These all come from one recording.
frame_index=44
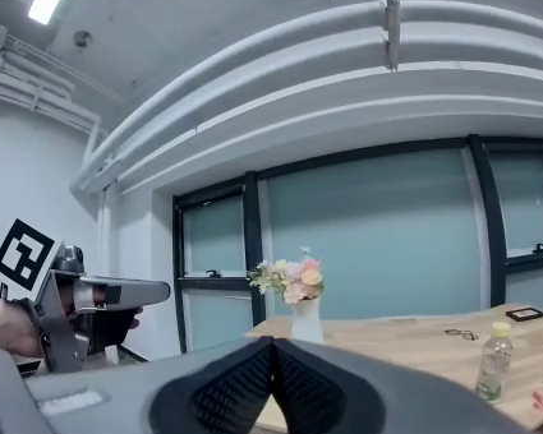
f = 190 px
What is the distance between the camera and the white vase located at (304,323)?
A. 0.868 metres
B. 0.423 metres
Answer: B. 0.423 metres
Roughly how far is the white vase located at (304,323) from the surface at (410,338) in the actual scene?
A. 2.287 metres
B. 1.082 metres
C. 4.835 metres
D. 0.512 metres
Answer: D. 0.512 metres
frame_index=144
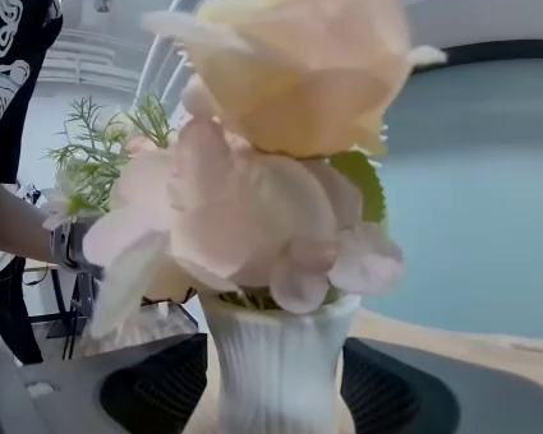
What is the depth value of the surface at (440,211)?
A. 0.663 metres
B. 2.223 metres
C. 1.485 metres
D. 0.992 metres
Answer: A. 0.663 metres
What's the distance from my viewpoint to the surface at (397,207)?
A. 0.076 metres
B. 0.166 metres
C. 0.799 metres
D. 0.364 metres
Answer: C. 0.799 metres
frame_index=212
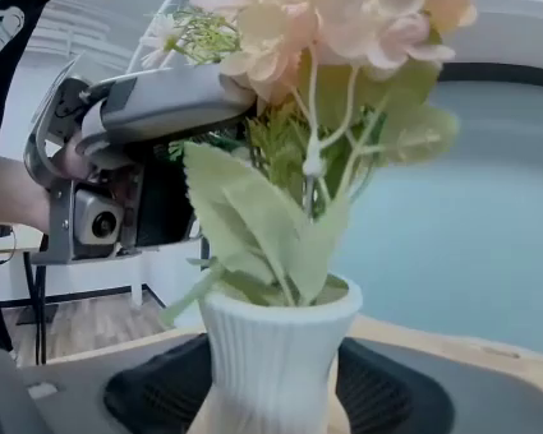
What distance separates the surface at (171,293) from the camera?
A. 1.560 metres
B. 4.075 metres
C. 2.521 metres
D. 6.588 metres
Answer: A. 1.560 metres
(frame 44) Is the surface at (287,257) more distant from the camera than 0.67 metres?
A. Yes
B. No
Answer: A. Yes
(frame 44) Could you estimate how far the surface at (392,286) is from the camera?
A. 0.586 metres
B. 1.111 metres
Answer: B. 1.111 metres
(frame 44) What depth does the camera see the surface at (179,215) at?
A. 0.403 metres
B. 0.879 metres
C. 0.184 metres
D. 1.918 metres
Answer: D. 1.918 metres
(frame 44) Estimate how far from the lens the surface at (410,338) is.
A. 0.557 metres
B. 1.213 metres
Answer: A. 0.557 metres
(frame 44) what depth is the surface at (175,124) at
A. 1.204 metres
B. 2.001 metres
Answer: A. 1.204 metres
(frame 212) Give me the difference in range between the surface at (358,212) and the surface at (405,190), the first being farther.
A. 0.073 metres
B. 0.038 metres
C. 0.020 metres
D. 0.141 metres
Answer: D. 0.141 metres
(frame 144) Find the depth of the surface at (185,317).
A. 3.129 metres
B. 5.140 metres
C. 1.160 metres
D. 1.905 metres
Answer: D. 1.905 metres
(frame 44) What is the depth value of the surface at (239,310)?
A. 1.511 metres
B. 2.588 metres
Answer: A. 1.511 metres
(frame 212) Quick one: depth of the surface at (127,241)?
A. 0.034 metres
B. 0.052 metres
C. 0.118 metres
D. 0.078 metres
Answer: C. 0.118 metres
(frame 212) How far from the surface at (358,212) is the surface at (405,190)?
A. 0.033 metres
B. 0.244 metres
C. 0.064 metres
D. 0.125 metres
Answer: B. 0.244 metres
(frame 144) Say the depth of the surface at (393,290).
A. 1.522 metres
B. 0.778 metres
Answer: B. 0.778 metres
